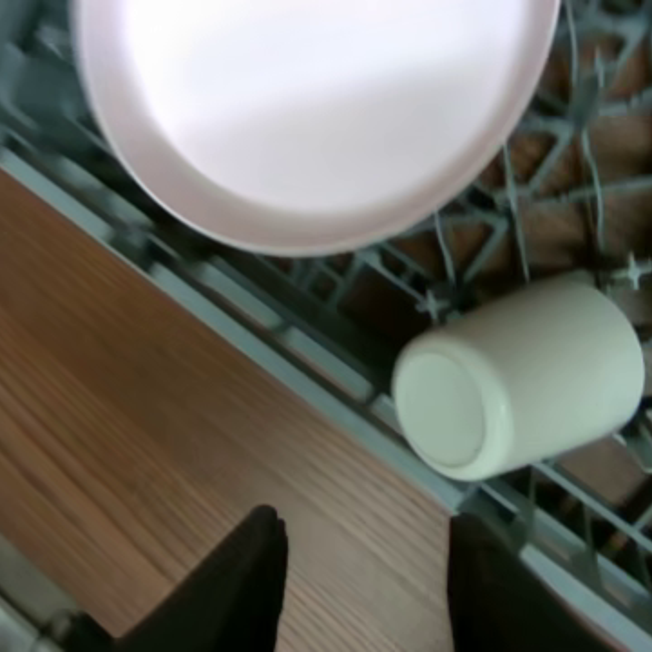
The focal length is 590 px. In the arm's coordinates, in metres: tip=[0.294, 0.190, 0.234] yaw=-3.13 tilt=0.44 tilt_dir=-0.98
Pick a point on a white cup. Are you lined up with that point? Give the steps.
White cup: at (520, 379)
Going straight down, the gripper lands at: (448, 393)
Error right in the image ≈ 0.025 m
Error up in the image ≈ 0.006 m
Image right, in the arm's axes = (cos(yaw), sin(yaw)) = (cos(-3.13), sin(-3.13)) = (-1.000, -0.012)
Image up, in the arm's axes = (-sin(yaw), cos(yaw)) = (0.012, -1.000)
Move = error right × image right + error up × image up = 0.025 × (-1.000, -0.012) + 0.006 × (0.012, -1.000) = (-0.025, -0.006) m
Target = tip + move = (0.294, 0.190) + (-0.025, -0.006) = (0.269, 0.184) m
Distance to move = √((-0.025)² + (-0.006)²) = 0.026 m
Lined up (within 0.02 m)? 0.026 ≥ 0.02, so no
